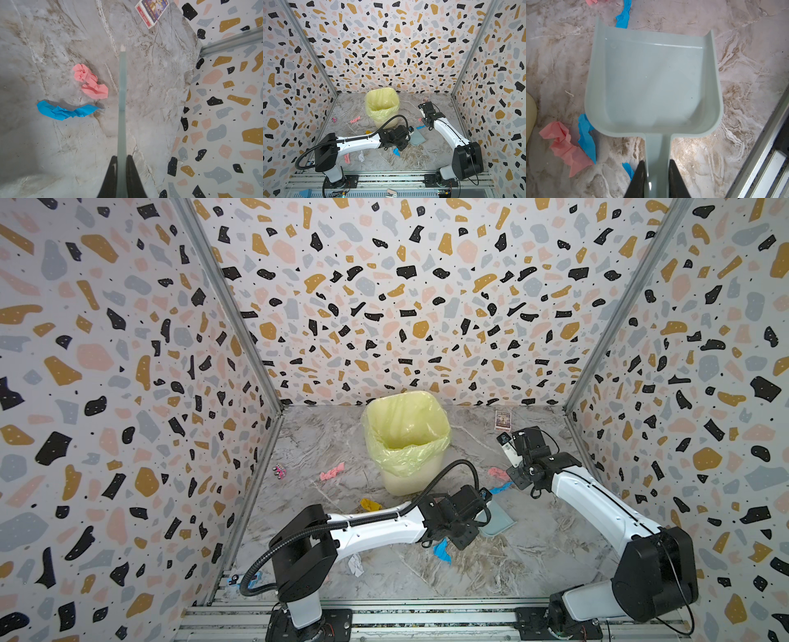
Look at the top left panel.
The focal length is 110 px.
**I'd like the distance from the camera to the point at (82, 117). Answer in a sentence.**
It's roughly 204 mm from the lens.

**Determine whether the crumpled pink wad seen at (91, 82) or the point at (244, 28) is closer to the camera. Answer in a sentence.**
The crumpled pink wad seen at (91, 82) sits closer.

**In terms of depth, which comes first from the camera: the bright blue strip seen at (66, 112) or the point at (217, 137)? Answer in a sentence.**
It looks like the bright blue strip seen at (66, 112) is nearer.

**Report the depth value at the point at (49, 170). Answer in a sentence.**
Its depth is about 176 mm.

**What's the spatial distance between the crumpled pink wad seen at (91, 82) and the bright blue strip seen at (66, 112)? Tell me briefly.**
Roughly 65 mm in a straight line.

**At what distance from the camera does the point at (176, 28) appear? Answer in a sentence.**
The point at (176, 28) sits about 355 mm away.

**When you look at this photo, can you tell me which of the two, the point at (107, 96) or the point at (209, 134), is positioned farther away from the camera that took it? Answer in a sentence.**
The point at (209, 134) is farther.

